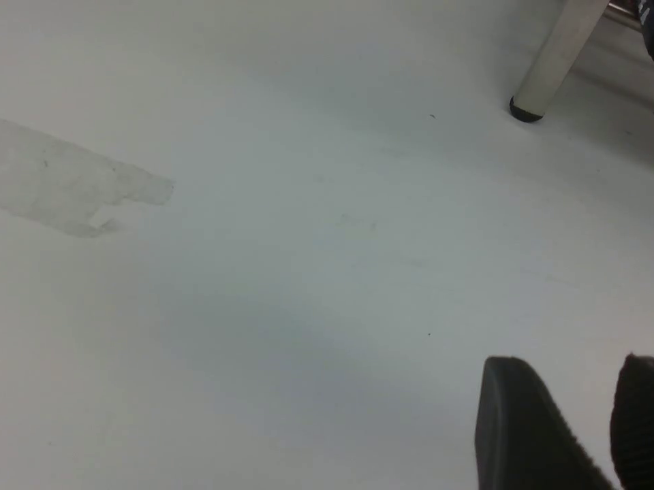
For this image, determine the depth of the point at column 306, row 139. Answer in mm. about 328 mm
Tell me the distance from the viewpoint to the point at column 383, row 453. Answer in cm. about 22.2 cm
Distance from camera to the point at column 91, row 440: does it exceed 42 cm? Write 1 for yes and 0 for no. 0
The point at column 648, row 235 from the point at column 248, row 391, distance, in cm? about 25.4 cm
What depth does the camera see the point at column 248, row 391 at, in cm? about 22.3 cm
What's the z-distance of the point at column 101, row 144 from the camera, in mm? about 286 mm
